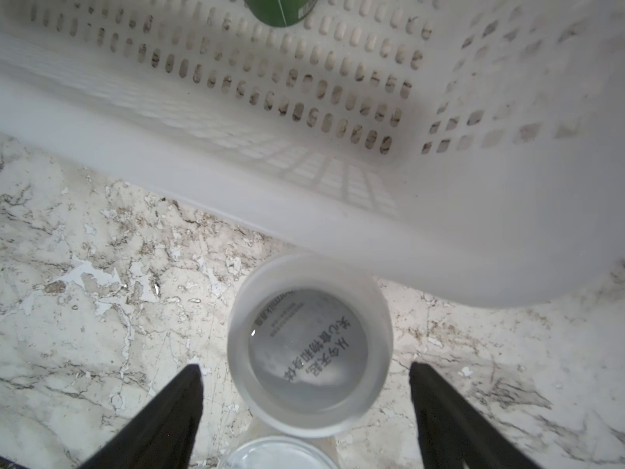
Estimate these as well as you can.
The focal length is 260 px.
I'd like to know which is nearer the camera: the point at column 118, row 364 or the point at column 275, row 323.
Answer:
The point at column 275, row 323
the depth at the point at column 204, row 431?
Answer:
7.8 inches
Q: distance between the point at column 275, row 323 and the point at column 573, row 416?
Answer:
8.7 inches
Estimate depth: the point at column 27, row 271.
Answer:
7.3 inches
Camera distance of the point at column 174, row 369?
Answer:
7.5 inches
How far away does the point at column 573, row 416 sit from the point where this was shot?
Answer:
7.3 inches
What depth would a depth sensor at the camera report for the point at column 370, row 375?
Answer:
4.2 inches
